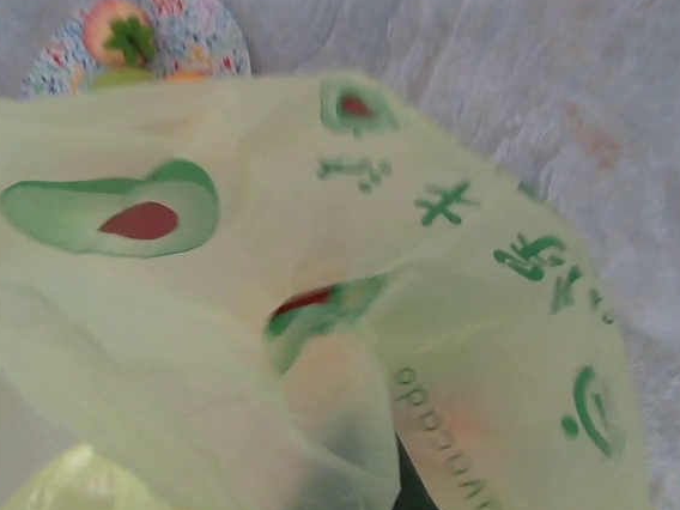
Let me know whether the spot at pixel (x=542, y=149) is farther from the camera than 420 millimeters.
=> no
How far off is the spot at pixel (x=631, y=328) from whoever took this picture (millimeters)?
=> 278 millimeters
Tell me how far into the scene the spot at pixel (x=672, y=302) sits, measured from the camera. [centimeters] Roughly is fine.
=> 27 centimeters
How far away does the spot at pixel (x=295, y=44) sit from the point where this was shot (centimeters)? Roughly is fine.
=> 39 centimeters
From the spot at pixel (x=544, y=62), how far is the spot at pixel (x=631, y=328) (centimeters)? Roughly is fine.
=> 19 centimeters
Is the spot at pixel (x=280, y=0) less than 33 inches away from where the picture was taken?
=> yes
